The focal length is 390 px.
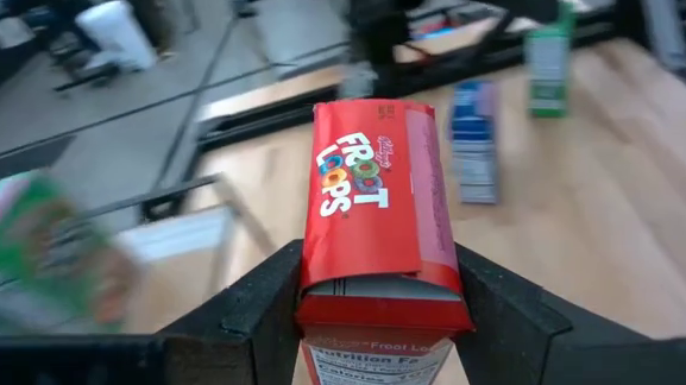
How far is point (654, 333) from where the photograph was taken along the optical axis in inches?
12.39

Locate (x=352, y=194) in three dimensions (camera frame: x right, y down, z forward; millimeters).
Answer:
(2, 0, 96)

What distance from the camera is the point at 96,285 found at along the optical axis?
28.3 centimetres

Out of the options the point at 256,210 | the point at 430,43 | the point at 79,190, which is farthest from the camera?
the point at 79,190

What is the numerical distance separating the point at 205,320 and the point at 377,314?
0.040 metres

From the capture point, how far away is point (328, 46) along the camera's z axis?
114.82 inches

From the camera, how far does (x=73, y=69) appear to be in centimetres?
402.5

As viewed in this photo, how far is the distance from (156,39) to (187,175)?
4010mm

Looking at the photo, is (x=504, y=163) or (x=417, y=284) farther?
(x=504, y=163)

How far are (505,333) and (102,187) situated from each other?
2.898 metres

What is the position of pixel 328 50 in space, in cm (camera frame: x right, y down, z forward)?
(-10.8, -106.7, 287.9)

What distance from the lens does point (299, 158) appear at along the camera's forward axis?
0.625 meters

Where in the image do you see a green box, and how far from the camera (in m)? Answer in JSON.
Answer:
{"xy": [26, 251], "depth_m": 0.238}

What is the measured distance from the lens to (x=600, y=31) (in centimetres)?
58.3

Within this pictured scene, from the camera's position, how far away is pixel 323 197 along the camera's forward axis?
100 millimetres

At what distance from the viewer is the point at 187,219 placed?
36.3 cm

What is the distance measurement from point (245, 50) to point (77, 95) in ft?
6.316

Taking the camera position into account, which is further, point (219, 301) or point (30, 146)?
point (30, 146)
